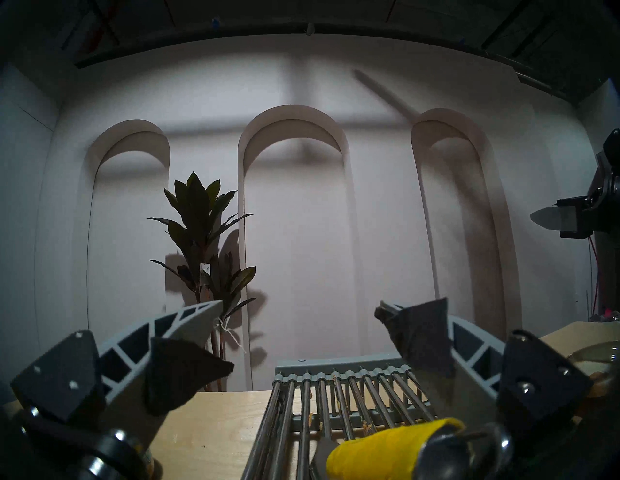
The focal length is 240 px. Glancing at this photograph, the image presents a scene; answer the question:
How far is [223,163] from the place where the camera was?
1.598 m

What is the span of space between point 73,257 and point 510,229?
3.366 m

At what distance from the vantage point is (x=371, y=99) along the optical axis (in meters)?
1.758

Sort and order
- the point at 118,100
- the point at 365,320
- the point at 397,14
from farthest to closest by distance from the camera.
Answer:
the point at 397,14
the point at 118,100
the point at 365,320

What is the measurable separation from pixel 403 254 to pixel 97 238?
2.311 metres

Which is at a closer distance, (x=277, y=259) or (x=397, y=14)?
(x=277, y=259)

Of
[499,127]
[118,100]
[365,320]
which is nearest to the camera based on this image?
[365,320]

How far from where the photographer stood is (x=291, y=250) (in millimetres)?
1726

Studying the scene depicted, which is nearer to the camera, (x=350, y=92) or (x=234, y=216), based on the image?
(x=234, y=216)

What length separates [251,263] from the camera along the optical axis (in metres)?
1.697

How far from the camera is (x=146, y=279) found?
1.608 meters

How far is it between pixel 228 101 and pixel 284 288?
146.0cm

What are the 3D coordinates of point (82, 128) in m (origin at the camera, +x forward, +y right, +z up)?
(1.575, -1.846, 0.914)

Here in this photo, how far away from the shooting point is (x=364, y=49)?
1848 mm

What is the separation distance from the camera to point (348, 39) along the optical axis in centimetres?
185.7

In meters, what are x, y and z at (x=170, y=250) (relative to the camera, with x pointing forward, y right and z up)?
(1.488, -0.875, -0.082)

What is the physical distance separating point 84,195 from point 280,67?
1.867 metres

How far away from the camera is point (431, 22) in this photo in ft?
9.953

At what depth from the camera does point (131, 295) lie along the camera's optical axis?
1584 mm

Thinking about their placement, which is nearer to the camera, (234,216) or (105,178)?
(234,216)

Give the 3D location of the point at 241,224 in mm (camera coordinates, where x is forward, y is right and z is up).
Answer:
(1652, -443, 99)

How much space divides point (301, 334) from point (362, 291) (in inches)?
20.70

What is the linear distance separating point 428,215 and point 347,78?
128.1 centimetres
